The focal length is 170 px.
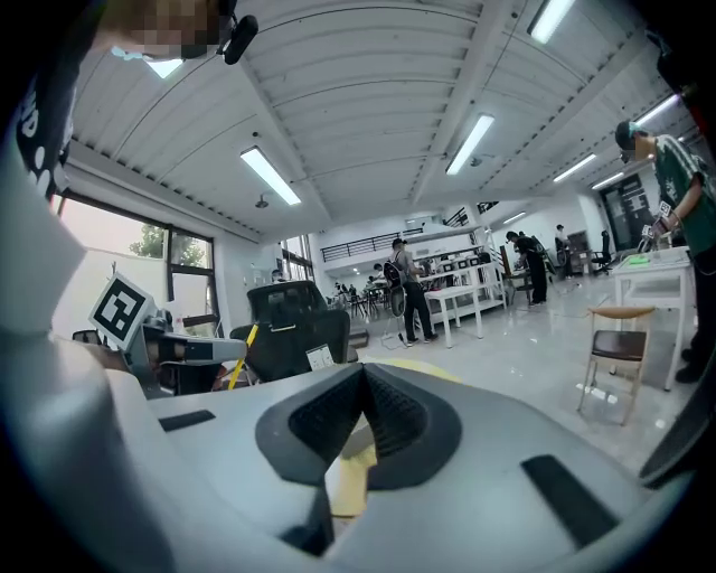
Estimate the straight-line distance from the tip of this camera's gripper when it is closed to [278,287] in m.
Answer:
0.574

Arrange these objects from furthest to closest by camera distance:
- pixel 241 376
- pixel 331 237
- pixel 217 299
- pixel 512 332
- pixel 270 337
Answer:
pixel 331 237
pixel 217 299
pixel 512 332
pixel 241 376
pixel 270 337

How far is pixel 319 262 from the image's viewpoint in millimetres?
4481

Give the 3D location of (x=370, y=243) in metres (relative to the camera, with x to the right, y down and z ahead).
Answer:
(0.282, -1.048, 4.361)

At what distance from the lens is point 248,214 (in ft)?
9.488

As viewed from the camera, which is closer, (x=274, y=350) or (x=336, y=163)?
(x=274, y=350)

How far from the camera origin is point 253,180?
2069 mm

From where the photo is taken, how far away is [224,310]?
8.486 ft

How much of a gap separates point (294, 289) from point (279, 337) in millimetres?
197

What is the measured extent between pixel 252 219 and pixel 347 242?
2.370 metres

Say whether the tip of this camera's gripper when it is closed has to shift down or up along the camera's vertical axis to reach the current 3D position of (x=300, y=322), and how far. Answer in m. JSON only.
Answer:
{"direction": "down", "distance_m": 0.098}

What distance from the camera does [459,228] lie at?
126.20 inches

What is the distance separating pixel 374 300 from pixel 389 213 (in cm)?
224.0

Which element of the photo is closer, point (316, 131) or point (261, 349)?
point (261, 349)

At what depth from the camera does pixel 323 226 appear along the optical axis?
12.248 ft

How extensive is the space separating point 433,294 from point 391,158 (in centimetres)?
221.3

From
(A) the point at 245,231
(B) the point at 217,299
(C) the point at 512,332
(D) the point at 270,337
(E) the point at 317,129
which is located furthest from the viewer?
(A) the point at 245,231

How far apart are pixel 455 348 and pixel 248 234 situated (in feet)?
15.078

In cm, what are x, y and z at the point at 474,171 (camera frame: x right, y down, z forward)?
(233.0, -226.6, 267.6)

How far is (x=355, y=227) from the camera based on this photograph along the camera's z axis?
4.422 meters

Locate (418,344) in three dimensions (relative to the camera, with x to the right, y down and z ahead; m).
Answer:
(0.923, 0.957, 2.492)

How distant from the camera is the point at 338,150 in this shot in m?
1.928

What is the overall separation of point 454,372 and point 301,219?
405.9 centimetres

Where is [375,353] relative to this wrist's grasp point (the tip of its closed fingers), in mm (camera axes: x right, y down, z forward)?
(250, 1065, 2477)

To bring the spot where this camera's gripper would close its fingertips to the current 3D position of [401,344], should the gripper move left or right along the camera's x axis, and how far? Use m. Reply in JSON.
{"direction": "right", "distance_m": 0.695}

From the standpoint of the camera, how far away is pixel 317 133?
62.12 inches

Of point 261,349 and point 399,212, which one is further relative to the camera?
point 399,212
